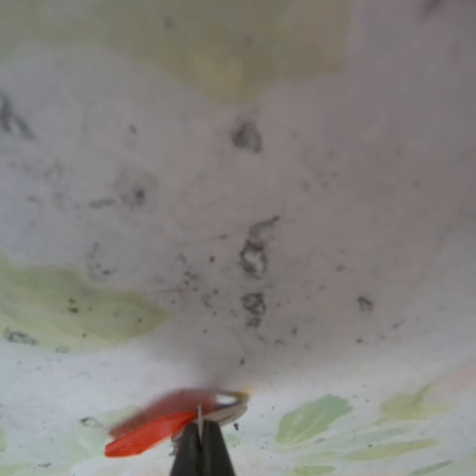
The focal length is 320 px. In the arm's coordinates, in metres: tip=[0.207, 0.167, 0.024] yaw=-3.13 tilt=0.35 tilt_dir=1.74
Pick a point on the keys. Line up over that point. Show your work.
Keys: pixel (148, 437)
Where the gripper would land: (194, 396)
Error right in the picture ≈ -0.017 m
Error up in the picture ≈ -0.023 m
Picture right, in the arm's axes = (cos(yaw), sin(yaw)) = (cos(-3.13), sin(-3.13)) = (-1.000, -0.012)
Picture up, in the arm's axes = (-sin(yaw), cos(yaw)) = (0.012, -1.000)
Move = error right × picture right + error up × picture up = -0.017 × (-1.000, -0.012) + (-0.023) × (0.012, -1.000) = (0.017, 0.023) m
Target = tip + move = (0.207, 0.167) + (0.017, 0.023) = (0.224, 0.190) m
Distance to move = √(0.017² + 0.023²) = 0.029 m
Lined up to begin with (within 0.02 m)? 0.029 ≥ 0.02, so no
